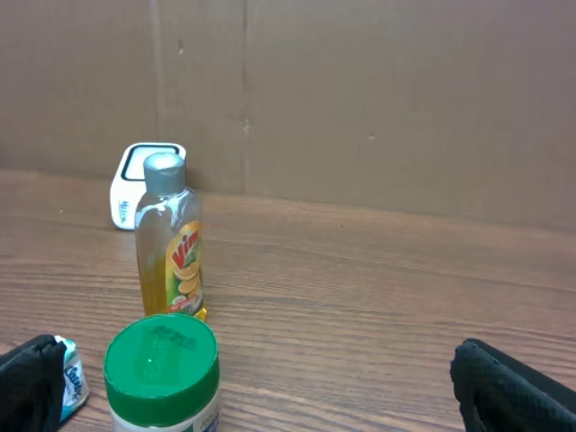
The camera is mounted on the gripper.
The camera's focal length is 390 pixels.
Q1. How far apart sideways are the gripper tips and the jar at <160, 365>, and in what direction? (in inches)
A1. left 2.4 inches

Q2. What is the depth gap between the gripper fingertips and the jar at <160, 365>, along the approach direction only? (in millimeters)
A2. 88 millimeters

